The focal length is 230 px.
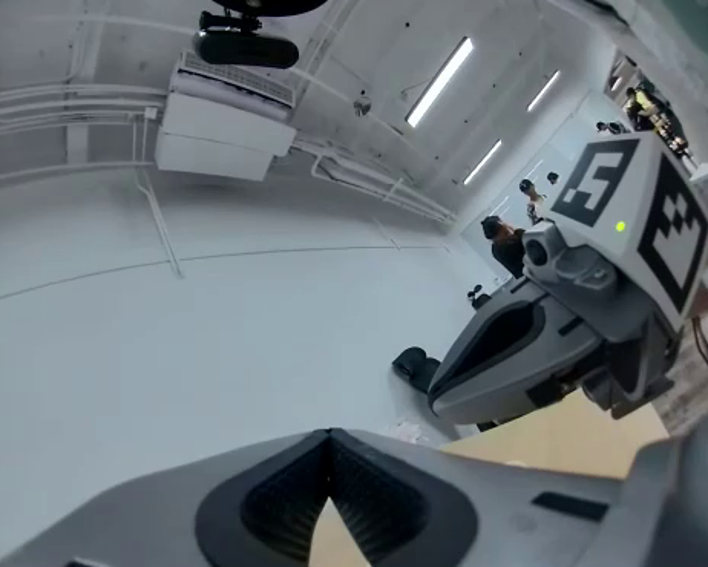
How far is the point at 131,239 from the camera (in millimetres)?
858

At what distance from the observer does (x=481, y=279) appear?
14.741 ft

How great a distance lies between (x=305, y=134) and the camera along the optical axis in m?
1.90

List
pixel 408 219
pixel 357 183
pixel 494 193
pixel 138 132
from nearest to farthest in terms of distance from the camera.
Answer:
pixel 138 132 < pixel 357 183 < pixel 408 219 < pixel 494 193

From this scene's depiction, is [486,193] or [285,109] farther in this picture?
[486,193]

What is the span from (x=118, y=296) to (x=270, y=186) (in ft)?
5.66

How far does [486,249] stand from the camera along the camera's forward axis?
5.22m

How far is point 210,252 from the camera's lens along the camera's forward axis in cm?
112.8

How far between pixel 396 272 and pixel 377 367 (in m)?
1.22

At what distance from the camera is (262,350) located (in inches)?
36.62

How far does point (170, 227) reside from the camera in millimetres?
1070

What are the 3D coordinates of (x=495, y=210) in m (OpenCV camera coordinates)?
(3.283, -1.733, 5.049)

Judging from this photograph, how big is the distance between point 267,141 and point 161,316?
1366mm

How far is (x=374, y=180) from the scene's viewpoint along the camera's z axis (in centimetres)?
250.3

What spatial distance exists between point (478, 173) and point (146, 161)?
235.01 inches

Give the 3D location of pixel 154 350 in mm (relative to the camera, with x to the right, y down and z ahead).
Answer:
(-737, 229, 643)

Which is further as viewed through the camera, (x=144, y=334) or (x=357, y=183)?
(x=357, y=183)

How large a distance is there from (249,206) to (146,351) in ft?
4.36

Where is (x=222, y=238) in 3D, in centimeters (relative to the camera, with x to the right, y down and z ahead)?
(-77.3, -29.2, 125.5)

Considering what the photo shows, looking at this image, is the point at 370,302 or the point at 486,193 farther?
the point at 486,193

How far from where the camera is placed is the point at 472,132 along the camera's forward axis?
421.5 cm

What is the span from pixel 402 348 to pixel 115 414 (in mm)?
1548

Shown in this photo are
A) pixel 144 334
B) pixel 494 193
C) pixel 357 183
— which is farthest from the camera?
pixel 494 193
